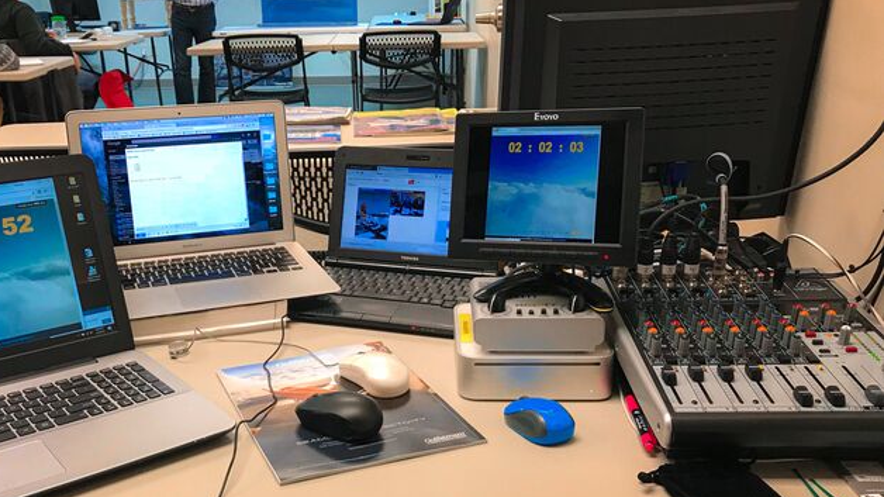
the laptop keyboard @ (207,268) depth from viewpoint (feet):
4.9
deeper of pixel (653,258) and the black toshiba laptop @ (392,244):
black toshiba laptop @ (392,244)
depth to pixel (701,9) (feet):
4.5
